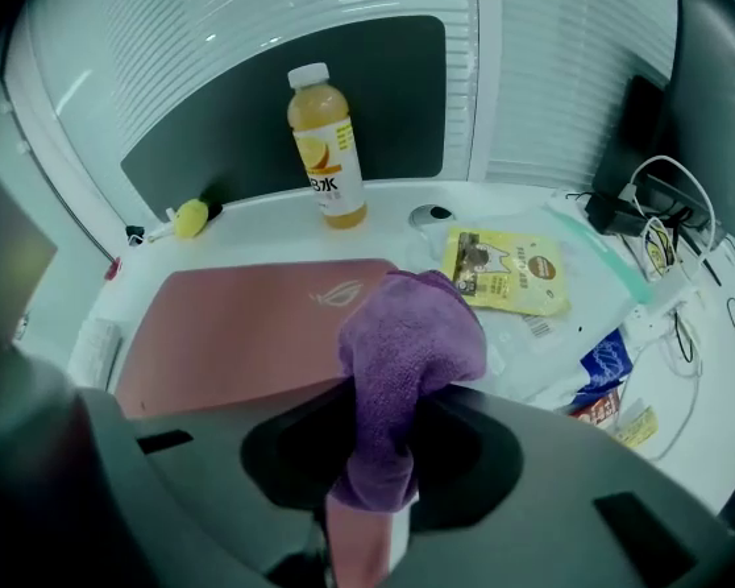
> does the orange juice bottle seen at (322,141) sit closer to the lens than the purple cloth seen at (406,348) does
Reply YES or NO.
NO
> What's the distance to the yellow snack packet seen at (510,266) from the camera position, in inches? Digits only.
5.0
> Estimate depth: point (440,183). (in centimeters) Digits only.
29.9
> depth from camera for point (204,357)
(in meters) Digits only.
0.190
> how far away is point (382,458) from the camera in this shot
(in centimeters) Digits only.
6.8
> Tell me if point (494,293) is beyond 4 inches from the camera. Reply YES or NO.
YES
